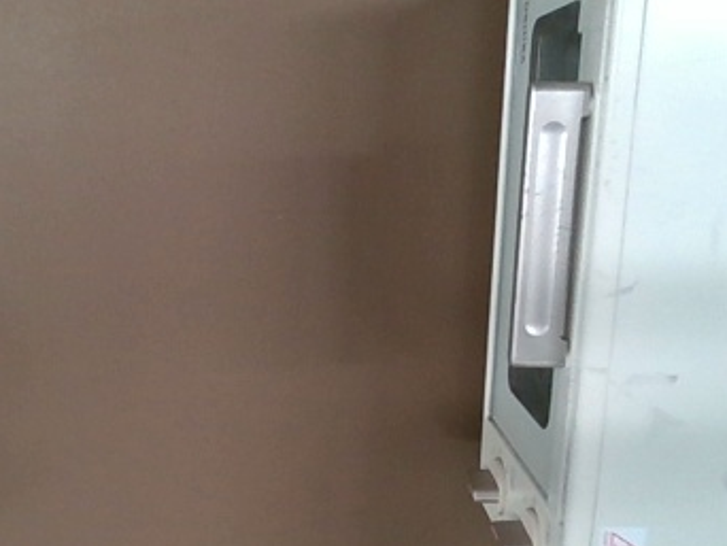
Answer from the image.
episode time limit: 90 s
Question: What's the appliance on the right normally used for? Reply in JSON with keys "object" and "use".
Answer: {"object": "toaster oven", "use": "toasting, baking or heating food"}

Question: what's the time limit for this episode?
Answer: The episode time limit is 90 s.

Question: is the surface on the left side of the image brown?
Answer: Yes, it's brown.

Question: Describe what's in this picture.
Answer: A white toaster oven, seen from above and turned sideways, sits at the right on a plain brown surface, with its silver door handle facing left.

Question: Depth reading at the surface at column 402, row 287? Report lengths in cm. Roughly is fine. Use a full sentence.
Answer: Looking through the camera, the surface at column 402, row 287 is about 59 centimetres away.

